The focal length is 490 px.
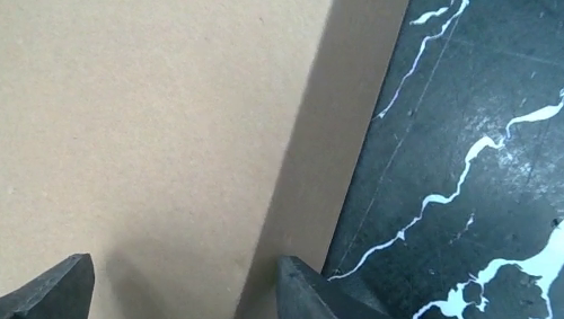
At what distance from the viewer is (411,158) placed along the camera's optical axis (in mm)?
185

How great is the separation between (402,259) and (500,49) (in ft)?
0.256

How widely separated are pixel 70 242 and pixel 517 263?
0.492 feet

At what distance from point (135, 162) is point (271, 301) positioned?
63 millimetres

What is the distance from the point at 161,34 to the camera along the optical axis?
6.13 inches

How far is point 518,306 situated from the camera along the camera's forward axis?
167mm

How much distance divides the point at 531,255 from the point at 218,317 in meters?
0.103

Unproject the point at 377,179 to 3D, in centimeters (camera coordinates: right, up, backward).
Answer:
(3.4, -0.8, -18.8)

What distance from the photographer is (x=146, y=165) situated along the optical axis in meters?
0.152

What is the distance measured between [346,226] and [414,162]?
1.31 inches

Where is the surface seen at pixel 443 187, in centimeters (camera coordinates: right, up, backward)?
(5.5, -1.0, -18.0)

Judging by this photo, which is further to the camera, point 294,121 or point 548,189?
point 548,189

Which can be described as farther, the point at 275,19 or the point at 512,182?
the point at 512,182

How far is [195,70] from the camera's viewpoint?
0.149m

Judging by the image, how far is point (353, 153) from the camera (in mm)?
186

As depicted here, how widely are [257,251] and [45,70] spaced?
108 millimetres

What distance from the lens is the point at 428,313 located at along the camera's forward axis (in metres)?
0.176

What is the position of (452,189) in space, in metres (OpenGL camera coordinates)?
(0.058, -0.011, -0.179)

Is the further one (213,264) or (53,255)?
(53,255)

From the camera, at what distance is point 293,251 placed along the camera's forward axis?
16.0cm

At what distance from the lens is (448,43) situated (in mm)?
185
